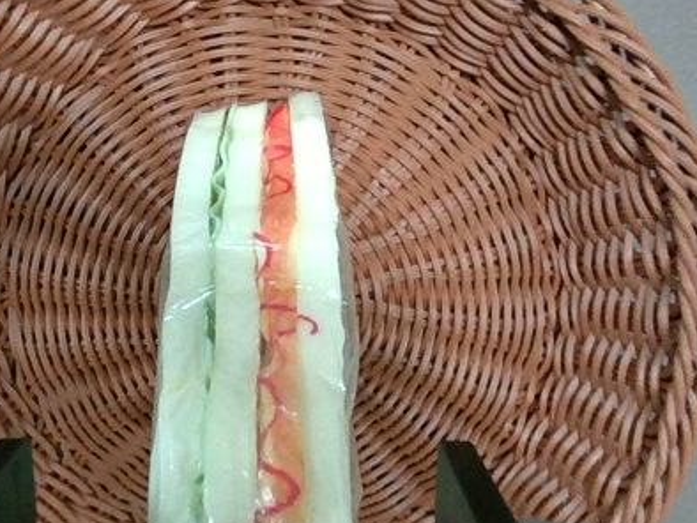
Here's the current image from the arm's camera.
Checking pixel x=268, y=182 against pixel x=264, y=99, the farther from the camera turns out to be pixel x=264, y=99.
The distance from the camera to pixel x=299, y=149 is 21.9 centimeters.
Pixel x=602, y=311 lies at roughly 25.5 centimeters from the camera.
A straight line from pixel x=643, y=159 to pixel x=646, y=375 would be 7.3 centimeters long.
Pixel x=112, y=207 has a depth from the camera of 25.5 centimeters.
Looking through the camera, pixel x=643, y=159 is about 22.3 centimeters away.
